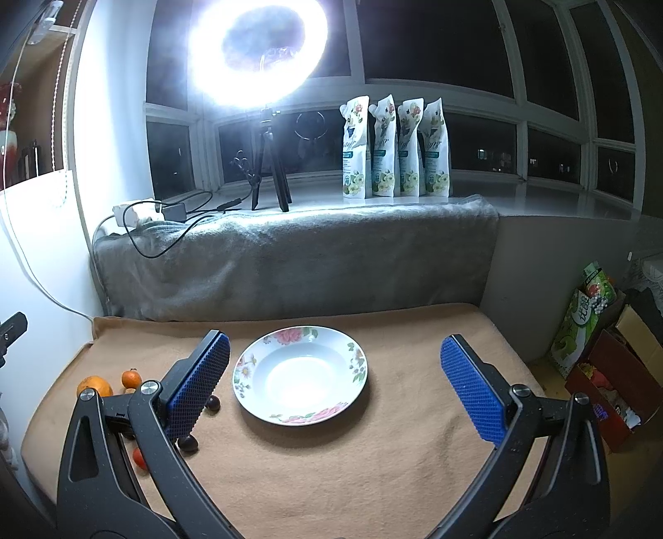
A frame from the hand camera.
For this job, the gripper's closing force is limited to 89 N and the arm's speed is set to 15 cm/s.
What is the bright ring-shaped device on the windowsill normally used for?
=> Providing even lighting
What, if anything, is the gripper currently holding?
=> The gripper is not holding anything; its jaws are open.
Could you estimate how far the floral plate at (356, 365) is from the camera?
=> 12.6 inches.
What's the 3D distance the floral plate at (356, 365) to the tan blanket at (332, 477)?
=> 6.1 inches.
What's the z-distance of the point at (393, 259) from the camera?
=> 15.8 inches.
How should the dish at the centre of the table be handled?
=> It should be gripped gently by the rim and kept level, as it may chip or break if dropped.
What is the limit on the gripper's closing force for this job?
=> 89 N
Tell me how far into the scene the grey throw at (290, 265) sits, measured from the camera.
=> 15.6 inches.
